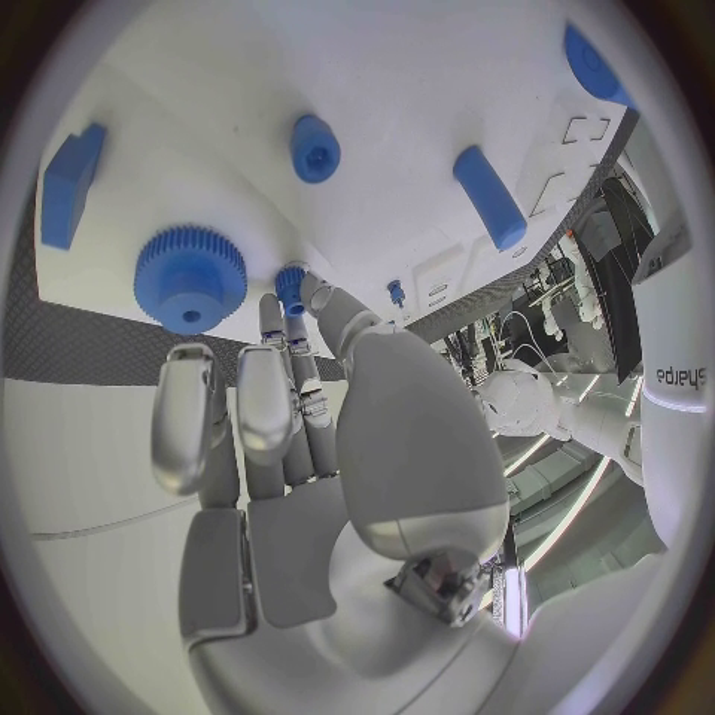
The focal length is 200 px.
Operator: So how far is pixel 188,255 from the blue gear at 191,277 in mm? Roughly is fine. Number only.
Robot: 8
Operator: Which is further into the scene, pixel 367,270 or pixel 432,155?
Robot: pixel 367,270
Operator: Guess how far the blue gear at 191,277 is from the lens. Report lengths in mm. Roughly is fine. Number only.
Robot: 68
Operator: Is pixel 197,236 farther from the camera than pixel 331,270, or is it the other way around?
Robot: pixel 331,270
